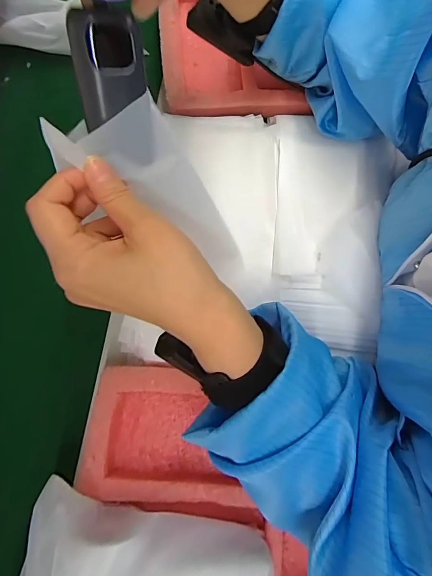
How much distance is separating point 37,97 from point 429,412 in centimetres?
50.0

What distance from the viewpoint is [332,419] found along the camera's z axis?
0.246 m

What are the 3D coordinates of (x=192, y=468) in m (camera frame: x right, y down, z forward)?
(-0.012, 0.152, 0.352)

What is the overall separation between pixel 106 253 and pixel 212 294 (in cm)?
6.4

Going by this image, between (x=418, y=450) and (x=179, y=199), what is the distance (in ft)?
0.782

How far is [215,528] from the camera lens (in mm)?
320

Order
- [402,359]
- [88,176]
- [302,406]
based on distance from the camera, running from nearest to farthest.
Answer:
1. [88,176]
2. [302,406]
3. [402,359]

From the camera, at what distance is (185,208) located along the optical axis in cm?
27.1

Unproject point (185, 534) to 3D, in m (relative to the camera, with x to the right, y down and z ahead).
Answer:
(-0.016, 0.180, 0.312)

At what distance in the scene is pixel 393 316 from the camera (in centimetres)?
28.5

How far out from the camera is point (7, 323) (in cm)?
37.8

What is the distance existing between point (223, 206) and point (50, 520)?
27.3 centimetres

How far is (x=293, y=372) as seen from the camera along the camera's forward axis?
0.234 meters

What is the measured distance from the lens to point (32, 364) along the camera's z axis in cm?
37.1

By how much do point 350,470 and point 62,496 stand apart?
0.693 feet

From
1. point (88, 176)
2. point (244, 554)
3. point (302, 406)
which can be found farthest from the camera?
point (244, 554)

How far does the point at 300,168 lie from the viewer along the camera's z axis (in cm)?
34.4

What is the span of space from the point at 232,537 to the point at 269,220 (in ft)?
0.876

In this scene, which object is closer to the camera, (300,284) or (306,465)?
(306,465)

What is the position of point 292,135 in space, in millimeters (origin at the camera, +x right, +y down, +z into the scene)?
(86, -169, 346)

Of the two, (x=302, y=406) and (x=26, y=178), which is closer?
(x=302, y=406)

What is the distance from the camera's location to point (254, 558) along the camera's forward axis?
0.315 metres
